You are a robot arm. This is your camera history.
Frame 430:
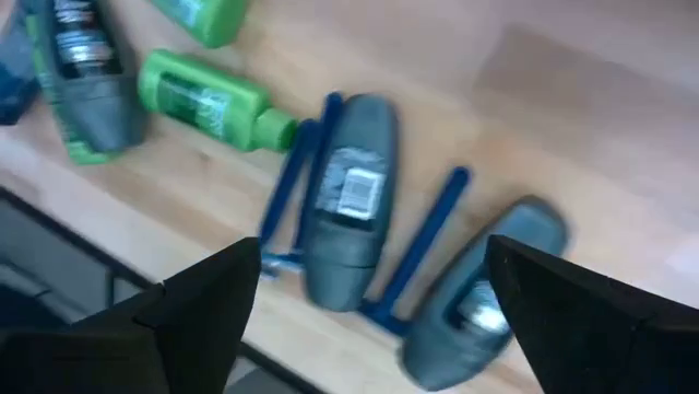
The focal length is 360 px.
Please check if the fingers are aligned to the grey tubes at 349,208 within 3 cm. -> Yes.
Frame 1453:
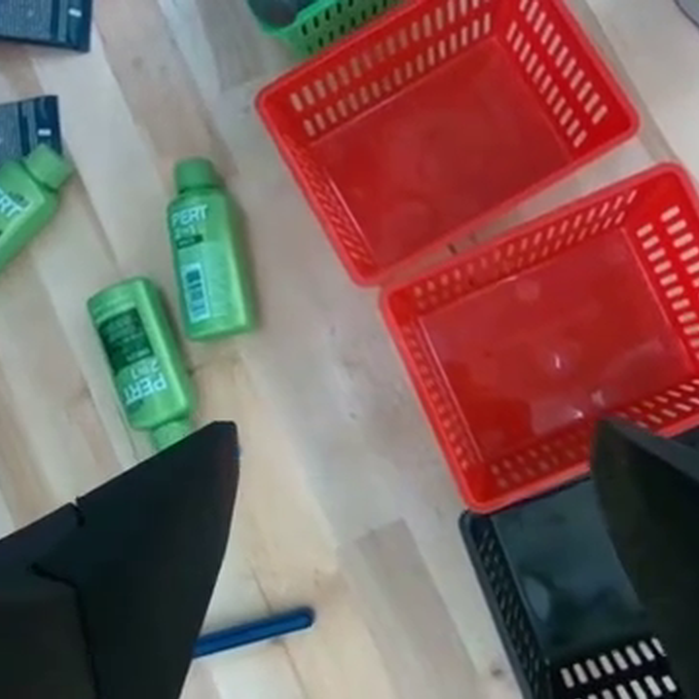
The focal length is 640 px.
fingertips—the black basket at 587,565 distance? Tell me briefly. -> Roughly 26.1 cm.
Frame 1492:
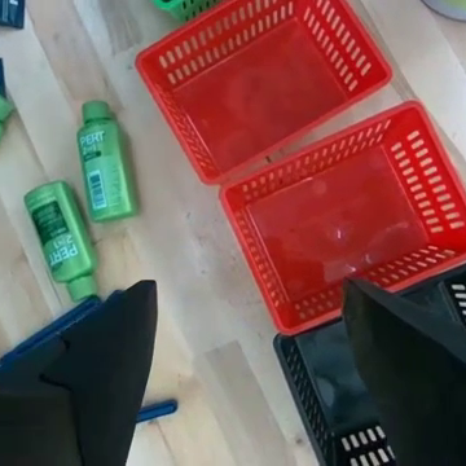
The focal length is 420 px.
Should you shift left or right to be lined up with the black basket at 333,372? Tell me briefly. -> right
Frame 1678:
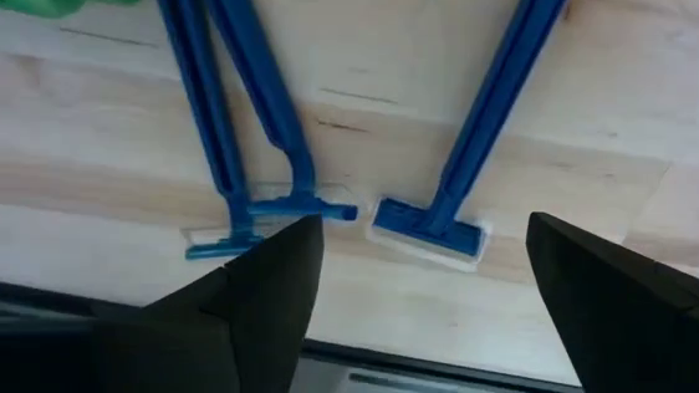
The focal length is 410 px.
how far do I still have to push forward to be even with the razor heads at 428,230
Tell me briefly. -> Estimated 3.4 cm.
